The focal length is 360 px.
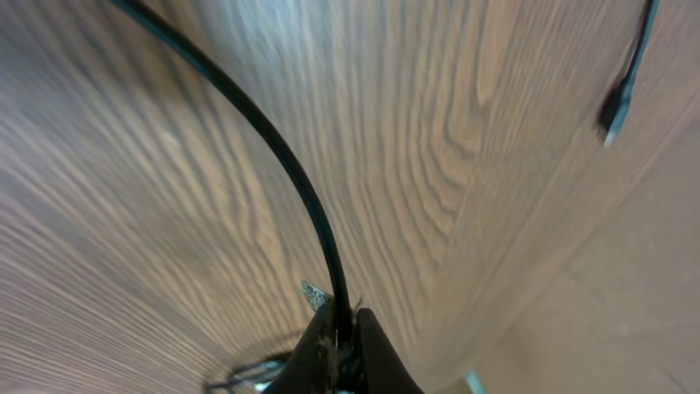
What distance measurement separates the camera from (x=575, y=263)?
1.700 ft

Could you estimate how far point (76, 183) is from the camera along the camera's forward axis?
123 millimetres

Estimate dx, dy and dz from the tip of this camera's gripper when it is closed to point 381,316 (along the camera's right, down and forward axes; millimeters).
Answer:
(31, 86, 262)

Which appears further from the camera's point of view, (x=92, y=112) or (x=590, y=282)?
(x=590, y=282)

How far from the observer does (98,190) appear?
12.9cm

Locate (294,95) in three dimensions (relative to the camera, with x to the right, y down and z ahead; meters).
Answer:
(-0.021, -0.038, 0.133)

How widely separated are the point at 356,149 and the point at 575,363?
0.656 m

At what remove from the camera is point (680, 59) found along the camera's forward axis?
22.7 cm

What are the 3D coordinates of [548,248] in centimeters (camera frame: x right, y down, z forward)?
(23.9, 6.2, 42.7)

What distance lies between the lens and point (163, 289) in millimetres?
186

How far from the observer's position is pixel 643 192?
0.388 metres

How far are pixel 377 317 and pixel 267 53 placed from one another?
298 mm

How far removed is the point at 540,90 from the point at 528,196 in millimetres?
119

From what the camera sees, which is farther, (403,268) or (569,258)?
(569,258)

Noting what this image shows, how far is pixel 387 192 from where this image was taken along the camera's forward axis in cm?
20.3

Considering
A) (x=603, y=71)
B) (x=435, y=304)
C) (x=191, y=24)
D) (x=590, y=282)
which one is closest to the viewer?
(x=191, y=24)

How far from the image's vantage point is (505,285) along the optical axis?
46.7cm

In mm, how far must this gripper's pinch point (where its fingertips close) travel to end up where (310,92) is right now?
85

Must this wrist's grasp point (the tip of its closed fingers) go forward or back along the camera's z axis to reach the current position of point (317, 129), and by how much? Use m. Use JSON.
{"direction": "forward", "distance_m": 0.054}

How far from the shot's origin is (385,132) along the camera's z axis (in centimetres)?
16.7

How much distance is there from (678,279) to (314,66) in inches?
18.78

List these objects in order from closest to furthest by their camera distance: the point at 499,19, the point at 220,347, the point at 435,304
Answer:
the point at 499,19 → the point at 220,347 → the point at 435,304

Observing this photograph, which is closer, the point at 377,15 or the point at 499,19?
the point at 377,15

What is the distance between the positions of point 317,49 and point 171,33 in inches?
1.81

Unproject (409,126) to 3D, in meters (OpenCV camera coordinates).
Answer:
(0.028, -0.034, 0.170)

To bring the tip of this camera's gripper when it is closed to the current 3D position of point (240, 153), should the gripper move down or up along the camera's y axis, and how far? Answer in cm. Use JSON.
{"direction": "up", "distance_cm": 5.1}

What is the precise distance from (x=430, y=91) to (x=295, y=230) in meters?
0.099
